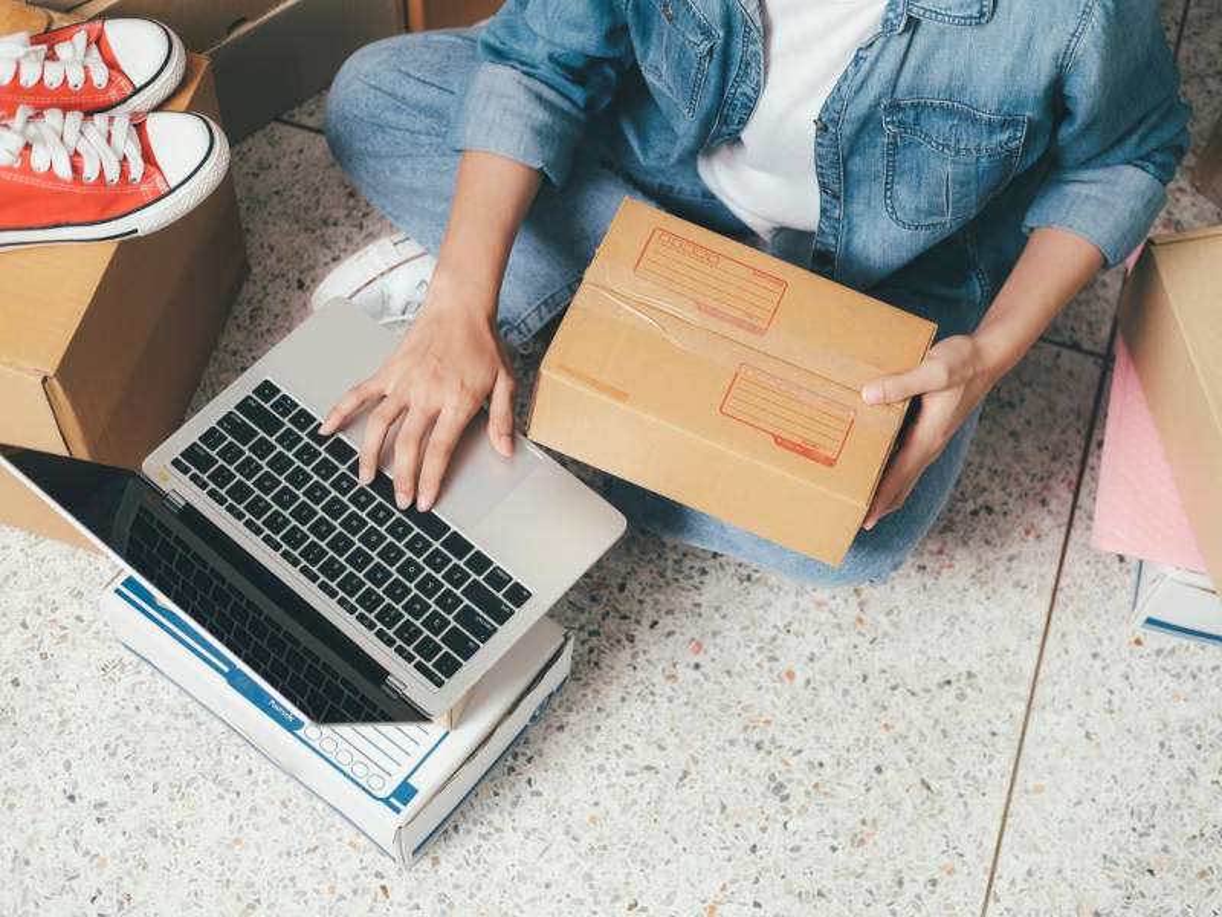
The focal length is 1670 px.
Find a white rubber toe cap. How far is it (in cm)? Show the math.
Pixel: (179, 142)
Opposite edges: (170, 112), (187, 178)
Apparent size = sqrt((187 - 170)^2 + (178 - 112)^2) = 68 px
Actual size ≈ 5.1 cm
Depth = focal length * actual size / apparent size = 1670 * 5.1 / 68 = 125.2 cm
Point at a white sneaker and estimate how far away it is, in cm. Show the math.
Pixel: (382, 280)
Opposite edges: (310, 297), (431, 271)
Apparent size = sqrt((431 - 310)^2 + (297 - 271)^2) = 124 px
Actual size ≈ 10.6 cm
Depth = focal length * actual size / apparent size = 1670 * 10.6 / 124 = 142.8 cm
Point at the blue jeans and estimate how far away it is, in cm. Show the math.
Pixel: (559, 249)
Opposite edges: (349, 61), (917, 538)
Apparent size = sqrt((917 - 349)^2 + (538 - 61)^2) = 742 px
Actual size ≈ 61.7 cm
Depth = focal length * actual size / apparent size = 1670 * 61.7 / 742 = 138.9 cm
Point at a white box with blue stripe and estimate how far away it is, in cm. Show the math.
Pixel: (364, 754)
Opposite edges: (116, 635), (497, 758)
Apparent size = sqrt((497 - 116)^2 + (758 - 635)^2) = 400 px
Actual size ≈ 29.8 cm
Depth = focal length * actual size / apparent size = 1670 * 29.8 / 400 = 124.4 cm
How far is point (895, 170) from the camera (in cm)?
122.8
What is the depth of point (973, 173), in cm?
121.1
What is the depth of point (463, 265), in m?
1.218
